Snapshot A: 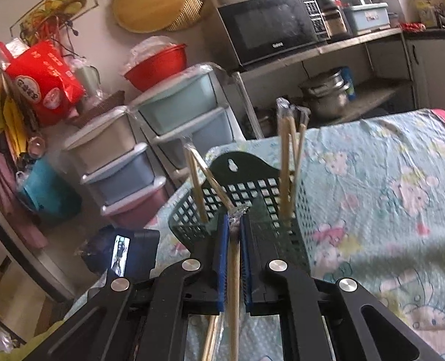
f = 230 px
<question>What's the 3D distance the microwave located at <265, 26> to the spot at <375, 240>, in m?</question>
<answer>Around 0.838 meters</answer>
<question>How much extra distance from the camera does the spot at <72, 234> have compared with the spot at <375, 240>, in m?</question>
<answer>Around 0.844 meters</answer>
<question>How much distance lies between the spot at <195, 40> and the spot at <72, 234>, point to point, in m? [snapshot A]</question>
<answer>Around 1.263 meters</answer>
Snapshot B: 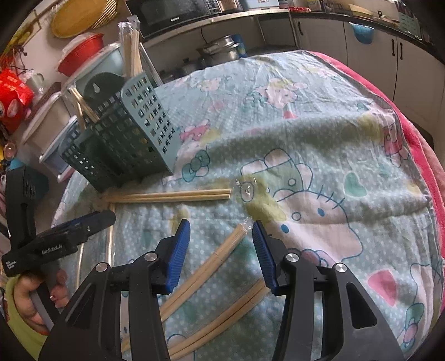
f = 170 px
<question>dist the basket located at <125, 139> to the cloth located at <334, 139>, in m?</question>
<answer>Around 0.235 meters</answer>
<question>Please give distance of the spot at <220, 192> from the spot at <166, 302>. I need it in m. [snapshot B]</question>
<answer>Around 0.115 meters</answer>
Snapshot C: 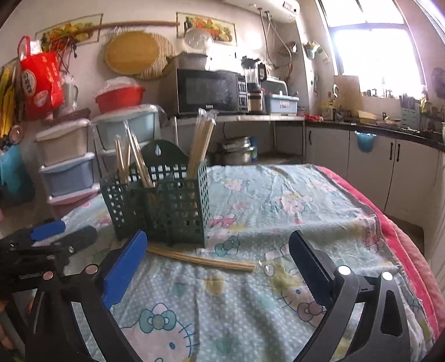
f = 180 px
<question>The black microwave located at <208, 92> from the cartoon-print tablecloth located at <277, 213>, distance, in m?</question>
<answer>Around 0.815 meters</answer>
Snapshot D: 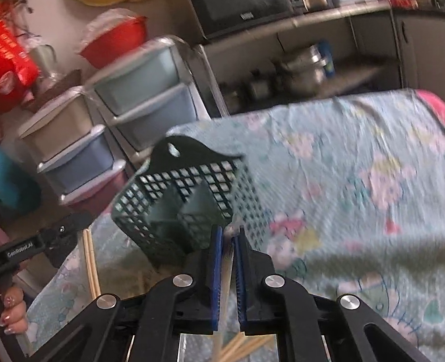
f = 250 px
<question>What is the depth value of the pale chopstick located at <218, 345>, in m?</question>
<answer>Around 0.206 meters</answer>
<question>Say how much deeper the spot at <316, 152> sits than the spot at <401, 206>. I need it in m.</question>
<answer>Around 0.162 meters</answer>
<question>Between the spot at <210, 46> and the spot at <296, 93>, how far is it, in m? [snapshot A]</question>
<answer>Around 0.550 meters</answer>
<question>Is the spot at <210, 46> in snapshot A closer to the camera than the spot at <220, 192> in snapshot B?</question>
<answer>Nope</answer>
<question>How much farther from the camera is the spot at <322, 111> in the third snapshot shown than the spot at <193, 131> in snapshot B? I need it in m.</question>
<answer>1.410 meters</answer>
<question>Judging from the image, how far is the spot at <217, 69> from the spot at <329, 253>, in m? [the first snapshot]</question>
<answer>Around 0.754 meters</answer>
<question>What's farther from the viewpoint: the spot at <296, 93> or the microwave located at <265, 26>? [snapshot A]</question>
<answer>The spot at <296, 93></answer>
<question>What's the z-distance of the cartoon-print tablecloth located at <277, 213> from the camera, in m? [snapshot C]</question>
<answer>Around 0.338 meters</answer>
